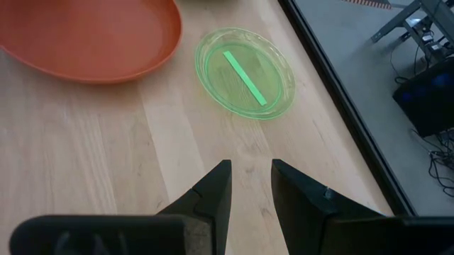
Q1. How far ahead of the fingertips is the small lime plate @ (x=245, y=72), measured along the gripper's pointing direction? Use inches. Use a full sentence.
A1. Along the tool axis, the small lime plate @ (x=245, y=72) sits beyond the tool tip by 10.0 in.

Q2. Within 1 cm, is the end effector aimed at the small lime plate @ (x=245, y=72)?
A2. no

